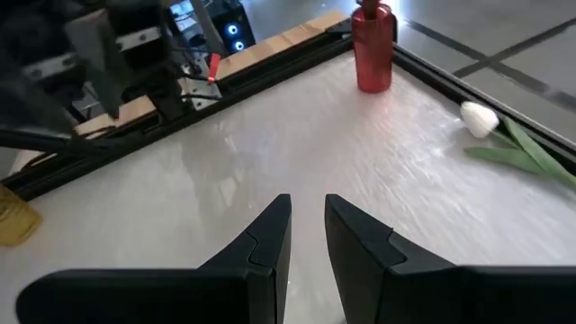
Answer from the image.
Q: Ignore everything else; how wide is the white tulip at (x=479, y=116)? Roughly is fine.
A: 29 mm
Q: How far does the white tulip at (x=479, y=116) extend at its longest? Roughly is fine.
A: 45 mm
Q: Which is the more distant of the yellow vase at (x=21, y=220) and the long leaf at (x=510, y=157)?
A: the yellow vase
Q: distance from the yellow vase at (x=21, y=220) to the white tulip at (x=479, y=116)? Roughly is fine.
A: 629 mm
